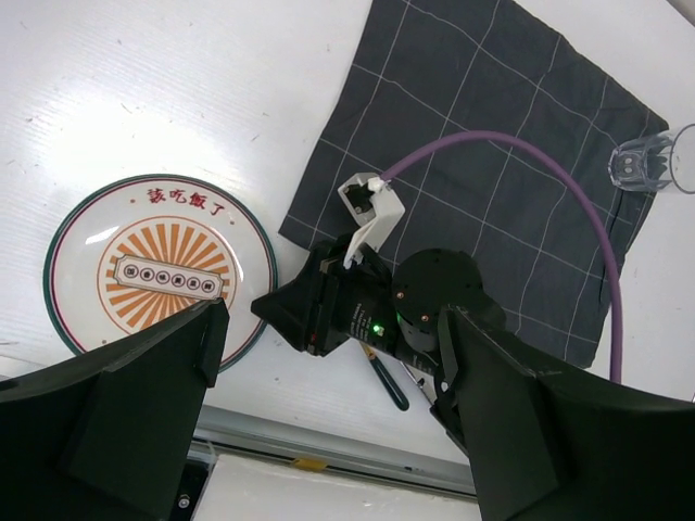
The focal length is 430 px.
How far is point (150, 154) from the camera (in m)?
0.392
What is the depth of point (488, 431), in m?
0.106
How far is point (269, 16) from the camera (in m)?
0.413
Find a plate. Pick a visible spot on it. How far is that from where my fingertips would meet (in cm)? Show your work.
Where the fingertips would meet: at (330, 312), depth ≈ 14.9 cm
Plate: at (155, 244), depth ≈ 40.0 cm
Forward = object depth − fingertip depth = 40.0 − 14.9 = 25.1 cm
Right of the fingertips ≈ -17.4 cm
Down from the fingertips ≈ -3.5 cm
Straight-line distance = √(forward² + right² + down²) = √(25.1² + (-17.4)² + (-3.5)²) = 30.7 cm
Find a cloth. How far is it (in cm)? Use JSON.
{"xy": [442, 67], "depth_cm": 47.3}
